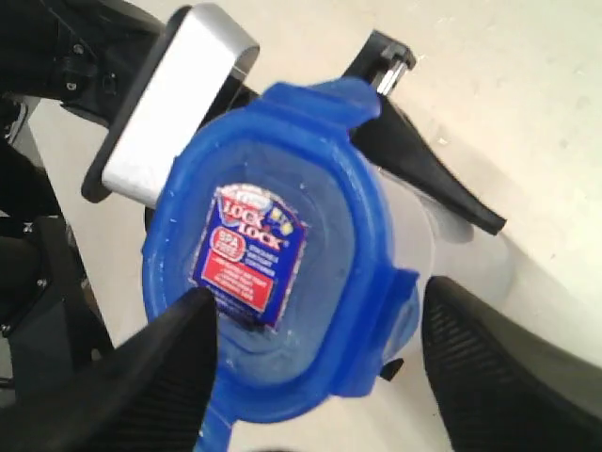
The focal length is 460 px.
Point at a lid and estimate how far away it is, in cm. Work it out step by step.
Location: (273, 218)
Edges: (241, 109), (306, 410)
Apparent size = √((306 - 241)² + (410 - 109)²) = 308 px
Real size ≈ 8.6 cm
Distance from the camera = focal length · real size / apparent size = 460 · 8.6 / 308 = 12.8 cm
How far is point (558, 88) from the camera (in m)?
0.269
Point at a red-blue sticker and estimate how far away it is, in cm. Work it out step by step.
Location: (254, 235)
Edges: (231, 316), (267, 191)
Apparent size = √((267 - 231)² + (316 - 191)²) = 130 px
Real size ≈ 3.8 cm
Distance from the camera = focal length · real size / apparent size = 460 · 3.8 / 130 = 13.4 cm
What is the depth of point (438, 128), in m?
0.304
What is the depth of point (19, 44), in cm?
19.1
